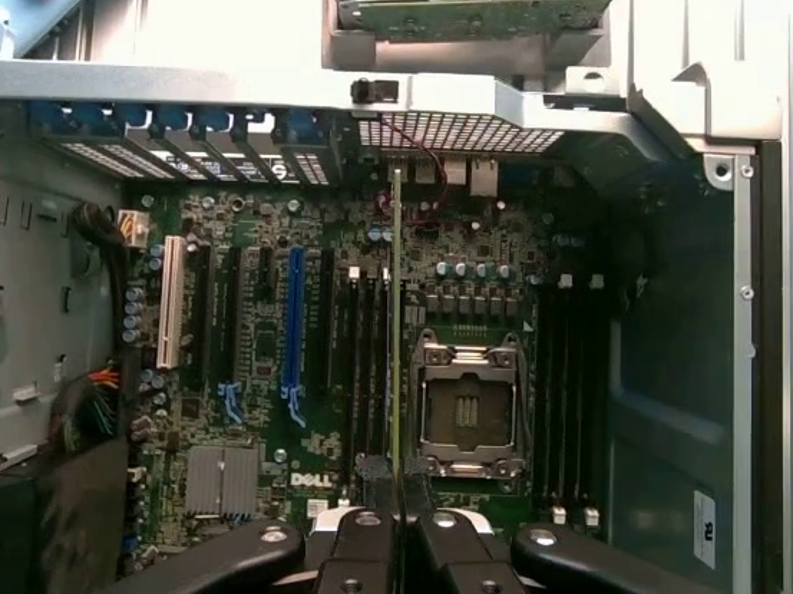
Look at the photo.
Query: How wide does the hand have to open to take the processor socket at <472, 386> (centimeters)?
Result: 7.0 cm
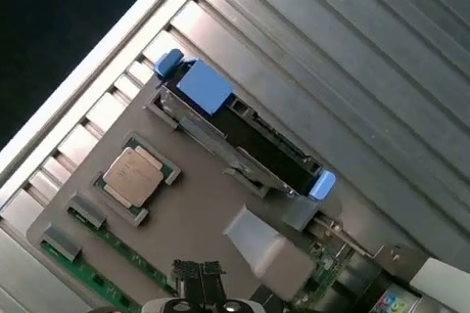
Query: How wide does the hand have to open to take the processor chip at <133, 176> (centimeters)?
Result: 4.2 cm
